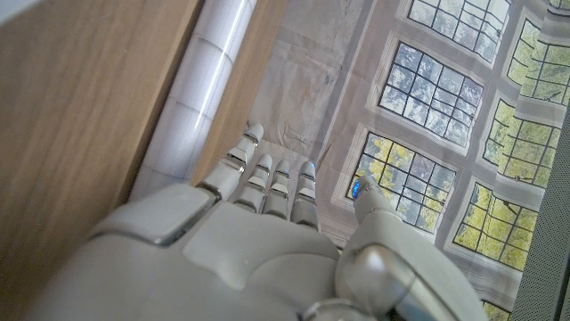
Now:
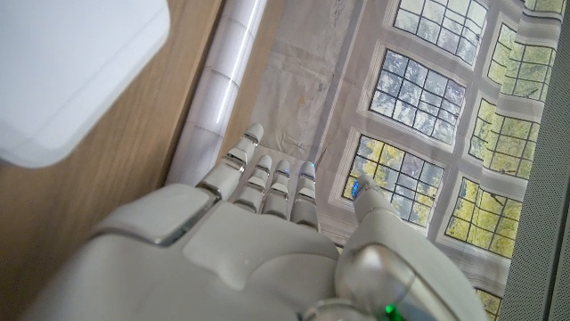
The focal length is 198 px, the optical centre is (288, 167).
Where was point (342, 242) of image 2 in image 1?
[343, 244]
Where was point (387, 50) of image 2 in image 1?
[400, 43]
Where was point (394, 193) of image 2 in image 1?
[401, 195]
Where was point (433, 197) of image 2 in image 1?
[442, 202]
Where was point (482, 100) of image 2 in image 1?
[500, 101]
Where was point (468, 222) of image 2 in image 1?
[479, 230]
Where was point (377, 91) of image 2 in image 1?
[387, 86]
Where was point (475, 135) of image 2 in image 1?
[490, 138]
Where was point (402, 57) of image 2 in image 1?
[415, 51]
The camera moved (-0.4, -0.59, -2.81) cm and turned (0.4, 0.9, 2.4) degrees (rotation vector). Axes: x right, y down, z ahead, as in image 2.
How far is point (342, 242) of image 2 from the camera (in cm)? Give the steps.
Match in image 1: (343, 244)
Lens distortion: small, but non-square pixels can throw off triangulation
Estimated depth ~ 52.3 cm
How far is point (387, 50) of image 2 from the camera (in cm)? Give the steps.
Match in image 1: (400, 43)
Lens distortion: small, but non-square pixels can throw off triangulation
Estimated depth ~ 53.8 cm
